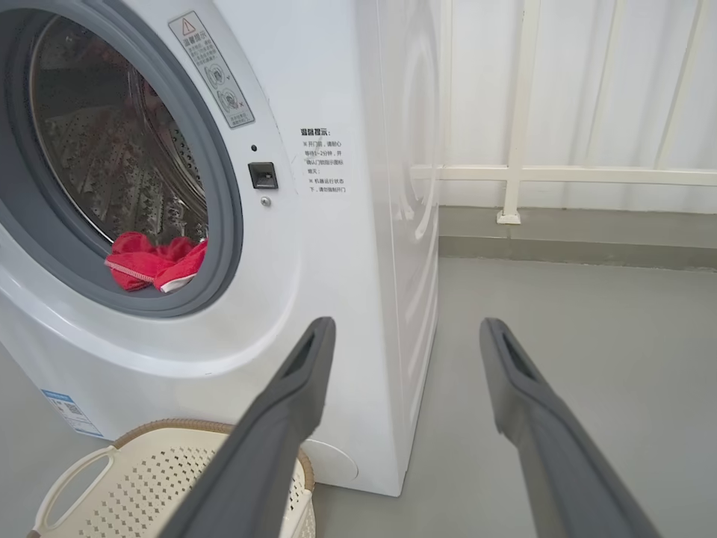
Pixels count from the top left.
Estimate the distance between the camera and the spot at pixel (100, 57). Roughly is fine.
25 in

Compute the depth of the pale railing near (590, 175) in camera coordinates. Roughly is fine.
42 in

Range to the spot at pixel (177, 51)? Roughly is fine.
12 in

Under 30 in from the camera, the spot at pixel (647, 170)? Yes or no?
no

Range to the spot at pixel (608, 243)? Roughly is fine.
39 in

